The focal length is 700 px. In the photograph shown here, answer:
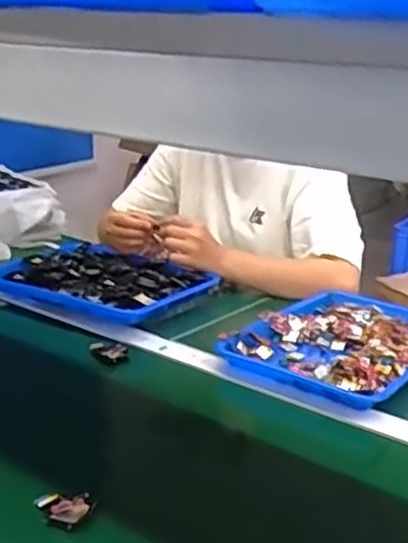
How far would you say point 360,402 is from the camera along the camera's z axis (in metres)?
0.804

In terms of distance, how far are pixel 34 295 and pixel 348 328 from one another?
484 millimetres

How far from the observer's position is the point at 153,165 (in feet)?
4.595

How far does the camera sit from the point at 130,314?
100.5cm

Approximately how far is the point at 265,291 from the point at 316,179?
193 mm

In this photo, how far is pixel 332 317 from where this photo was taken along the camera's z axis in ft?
3.380

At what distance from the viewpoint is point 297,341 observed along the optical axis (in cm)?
97.7

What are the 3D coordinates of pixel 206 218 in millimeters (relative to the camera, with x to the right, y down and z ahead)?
(5, -94, 1345)

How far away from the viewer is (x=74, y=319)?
1050 millimetres

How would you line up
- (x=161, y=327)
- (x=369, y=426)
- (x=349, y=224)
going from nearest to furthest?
(x=369, y=426)
(x=161, y=327)
(x=349, y=224)

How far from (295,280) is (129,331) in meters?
0.305

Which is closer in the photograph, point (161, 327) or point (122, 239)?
point (161, 327)

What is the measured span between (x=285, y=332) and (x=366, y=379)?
0.590ft

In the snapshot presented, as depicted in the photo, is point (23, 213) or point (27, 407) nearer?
point (23, 213)

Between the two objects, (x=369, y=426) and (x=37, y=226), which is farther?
(x=37, y=226)

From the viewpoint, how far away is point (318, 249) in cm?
116.2

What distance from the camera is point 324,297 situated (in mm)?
1101

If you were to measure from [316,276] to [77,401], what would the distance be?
918mm

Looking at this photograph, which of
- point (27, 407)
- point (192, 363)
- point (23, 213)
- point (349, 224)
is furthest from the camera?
point (27, 407)

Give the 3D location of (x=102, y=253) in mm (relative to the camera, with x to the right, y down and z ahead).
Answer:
(-173, -27, 1232)

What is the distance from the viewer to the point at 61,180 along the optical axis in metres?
2.507

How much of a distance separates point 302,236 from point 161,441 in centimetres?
87.3

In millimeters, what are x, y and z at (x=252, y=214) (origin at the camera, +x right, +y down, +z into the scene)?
(86, -96, 1283)
